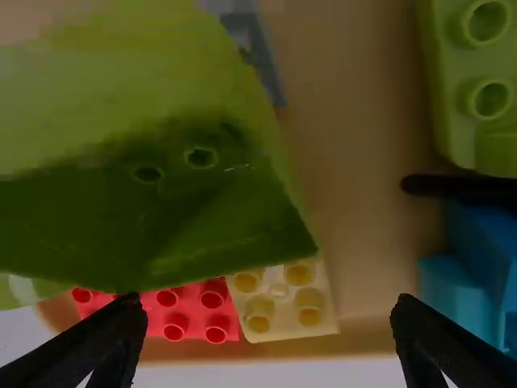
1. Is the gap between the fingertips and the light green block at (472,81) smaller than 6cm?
nope
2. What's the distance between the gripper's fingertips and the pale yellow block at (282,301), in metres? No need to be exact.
0.01m
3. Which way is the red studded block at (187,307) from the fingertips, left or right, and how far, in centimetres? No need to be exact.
left: 3cm
